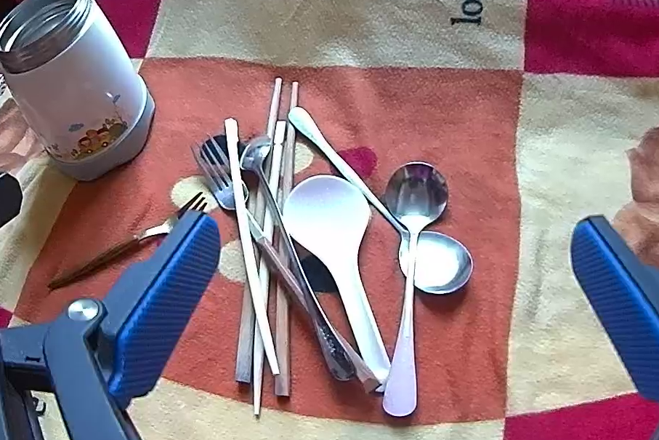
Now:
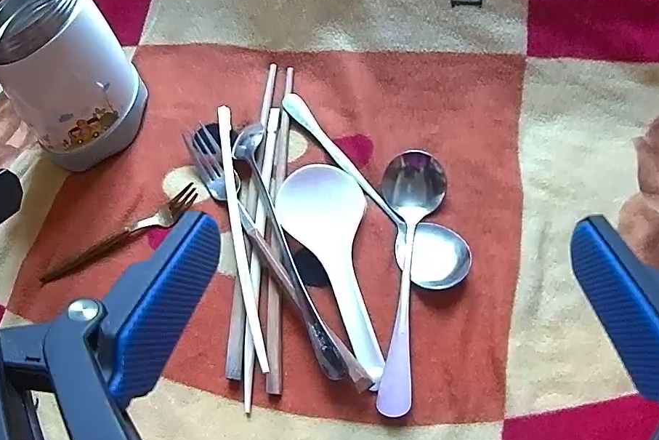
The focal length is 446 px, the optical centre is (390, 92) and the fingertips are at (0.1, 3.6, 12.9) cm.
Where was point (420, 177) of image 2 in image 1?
[423, 187]
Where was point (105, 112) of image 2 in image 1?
[115, 123]
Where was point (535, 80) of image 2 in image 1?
[532, 95]
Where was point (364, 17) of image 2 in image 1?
[366, 34]
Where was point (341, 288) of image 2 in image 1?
[347, 293]
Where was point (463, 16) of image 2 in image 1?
[462, 33]
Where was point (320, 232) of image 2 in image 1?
[326, 240]
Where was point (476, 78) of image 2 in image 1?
[475, 93]
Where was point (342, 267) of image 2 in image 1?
[348, 273]
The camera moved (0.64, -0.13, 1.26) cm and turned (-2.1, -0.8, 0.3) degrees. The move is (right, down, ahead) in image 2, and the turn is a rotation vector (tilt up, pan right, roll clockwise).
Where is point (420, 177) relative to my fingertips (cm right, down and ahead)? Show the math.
In image 1: (423, 187)
Lens distortion: small
With the camera's turn undone = (423, 187) rotated by (2.1, 0.8, -0.3) degrees = (429, 170)
Parallax in x = 429 - 420 = 9 px, too small to triangulate
Estimated depth ≈ 27.4 cm
Right of the camera = (x - centre x) × depth / focal length = (420 - 390) × 27.4 / 446 = 1.8 cm
Down from the camera = (y - centre y) × depth / focal length = (177 - 92) × 27.4 / 446 = 5.2 cm
Offset = (right, down, depth) - fingertips = (1.8, 5.2, 27.4) - (0.1, 3.6, 12.9) = (1.7, 1.6, 14.5) cm
If I closed now, would that point be between the fingertips? no
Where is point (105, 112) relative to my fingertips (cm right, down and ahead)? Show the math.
In image 1: (115, 123)
Lens distortion: too large to triangulate
Estimated depth ≈ 27.6 cm
Right of the camera ≈ -20.7 cm
Down from the camera ≈ 1.5 cm
Offset = (right, down, depth) - fingertips = (-20.7, 1.5, 27.6) - (0.1, 3.6, 12.9) = (-20.8, -2.1, 14.7) cm
If I closed now, would that point be between the fingertips? no
